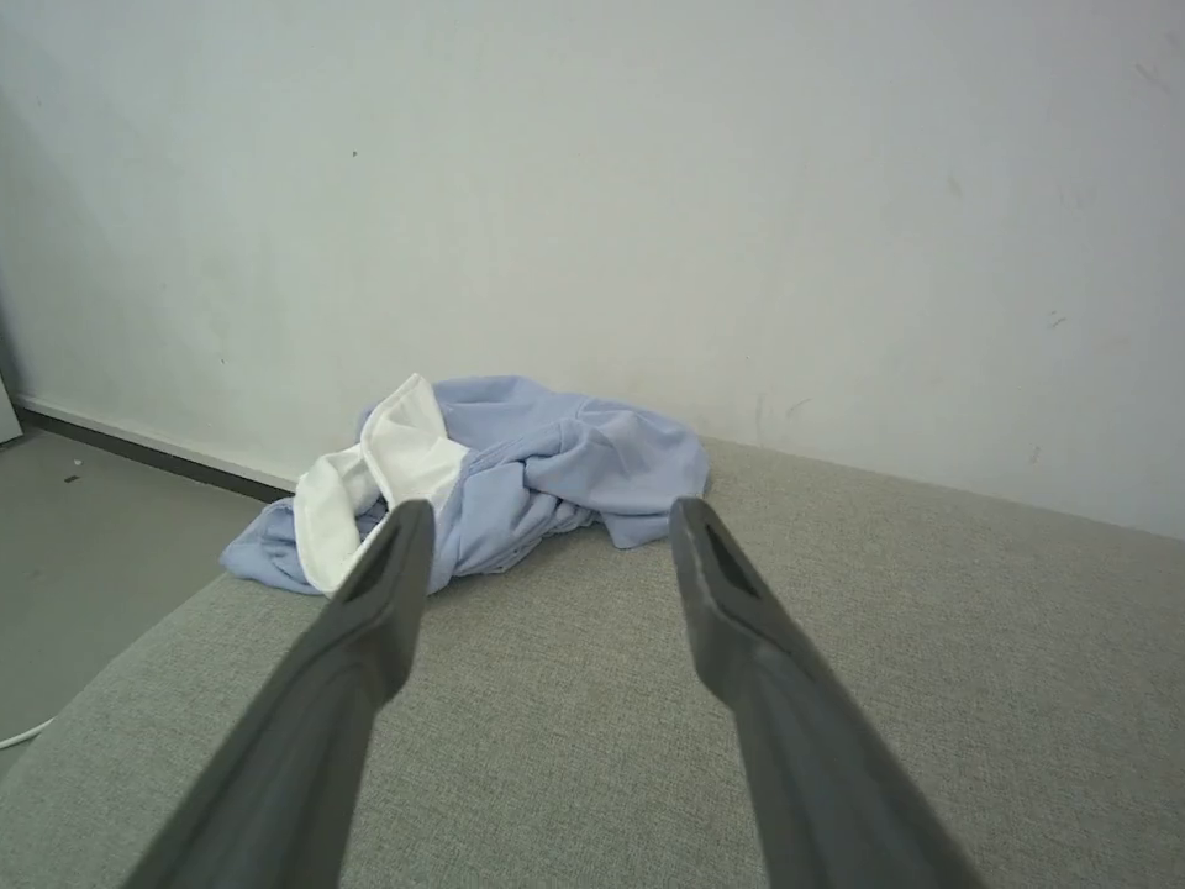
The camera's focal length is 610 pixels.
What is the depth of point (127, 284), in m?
0.988
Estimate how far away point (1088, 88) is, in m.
0.462
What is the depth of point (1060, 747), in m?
0.260
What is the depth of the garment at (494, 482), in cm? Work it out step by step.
Actual size ~ 26.8 cm
Opposite edges: (299, 484), (706, 480)
Apparent size = sqrt((706 - 299)**2 + (484 - 480)**2) = 407 px
Distance = focal length * actual size / apparent size = 610 * 26.8 / 407 = 40.2 cm
